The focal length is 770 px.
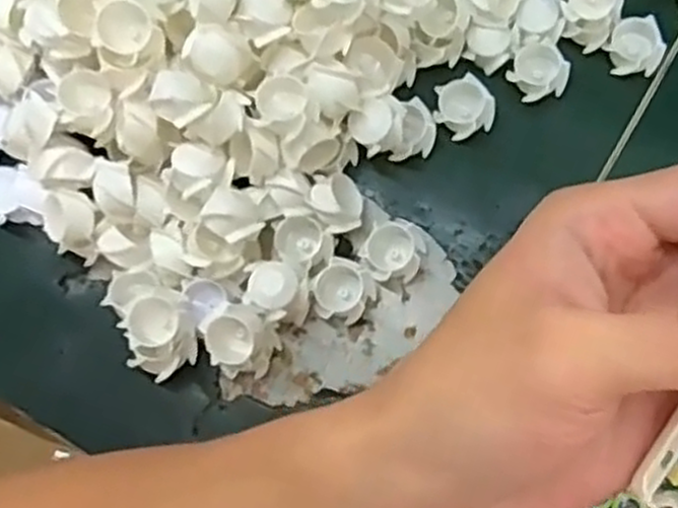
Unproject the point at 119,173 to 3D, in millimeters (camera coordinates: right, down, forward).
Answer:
(-105, -40, 417)

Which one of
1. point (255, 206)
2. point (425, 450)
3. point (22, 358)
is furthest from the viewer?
point (22, 358)

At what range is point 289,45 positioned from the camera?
0.395m

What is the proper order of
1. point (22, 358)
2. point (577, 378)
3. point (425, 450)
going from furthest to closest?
point (22, 358), point (425, 450), point (577, 378)

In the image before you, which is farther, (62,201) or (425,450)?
(62,201)

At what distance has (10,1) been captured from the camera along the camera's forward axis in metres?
0.416

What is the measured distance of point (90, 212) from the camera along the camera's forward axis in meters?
0.420

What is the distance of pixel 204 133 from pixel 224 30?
0.048 m

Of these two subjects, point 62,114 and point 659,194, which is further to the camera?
point 62,114

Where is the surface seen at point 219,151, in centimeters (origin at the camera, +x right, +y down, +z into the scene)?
(-5.5, -4.9, 39.5)

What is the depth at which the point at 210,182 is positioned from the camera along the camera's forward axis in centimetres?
38.8

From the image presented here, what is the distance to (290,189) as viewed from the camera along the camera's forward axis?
39.9 centimetres

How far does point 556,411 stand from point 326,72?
259 mm

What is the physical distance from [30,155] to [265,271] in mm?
127

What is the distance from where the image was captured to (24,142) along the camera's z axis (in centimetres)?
41.0

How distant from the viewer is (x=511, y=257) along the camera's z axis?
19.2 cm

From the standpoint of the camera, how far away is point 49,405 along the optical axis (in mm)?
433

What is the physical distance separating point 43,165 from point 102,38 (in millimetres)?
72

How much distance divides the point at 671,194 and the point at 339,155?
0.250m

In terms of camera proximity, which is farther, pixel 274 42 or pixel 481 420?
pixel 274 42

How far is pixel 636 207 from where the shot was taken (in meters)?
0.181

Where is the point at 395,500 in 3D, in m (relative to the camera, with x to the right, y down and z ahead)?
(0.015, 0.064, 0.199)

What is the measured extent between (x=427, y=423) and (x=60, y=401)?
0.300 m
